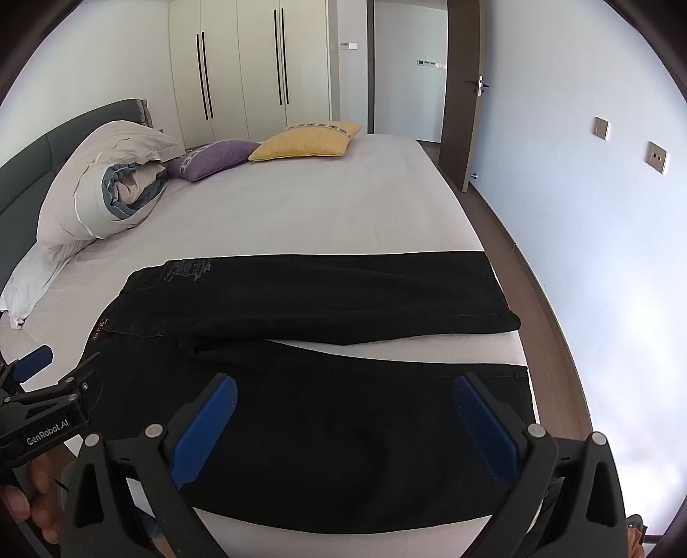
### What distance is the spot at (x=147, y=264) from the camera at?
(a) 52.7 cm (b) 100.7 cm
(a)

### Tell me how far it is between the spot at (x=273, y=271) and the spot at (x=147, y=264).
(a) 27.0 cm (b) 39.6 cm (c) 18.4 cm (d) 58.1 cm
(b)

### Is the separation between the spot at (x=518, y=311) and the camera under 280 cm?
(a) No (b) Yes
(b)

